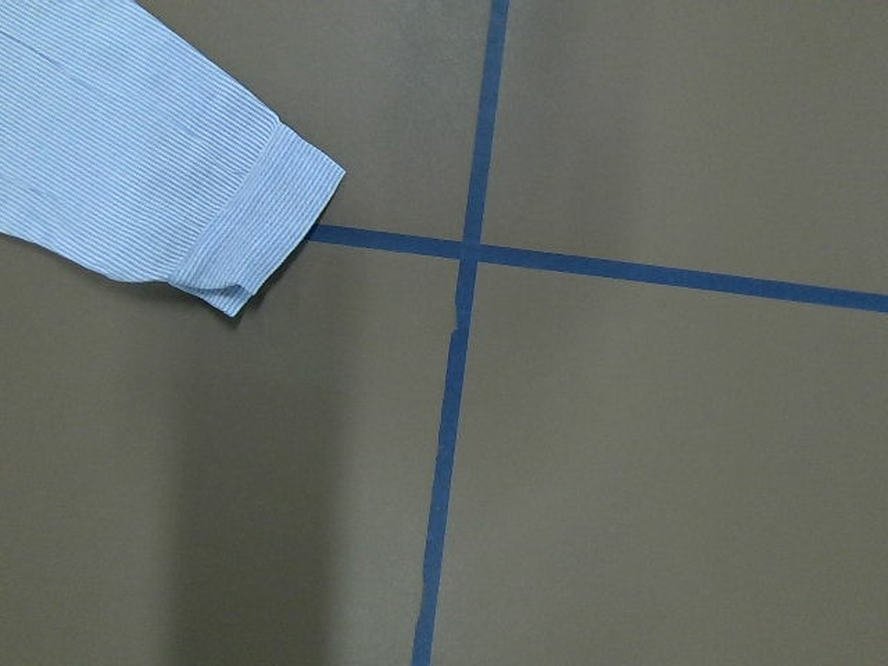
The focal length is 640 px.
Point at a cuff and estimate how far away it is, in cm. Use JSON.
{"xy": [292, 183], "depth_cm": 35.1}
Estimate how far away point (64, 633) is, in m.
0.345
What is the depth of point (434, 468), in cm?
35.5
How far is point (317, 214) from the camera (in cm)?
35.1
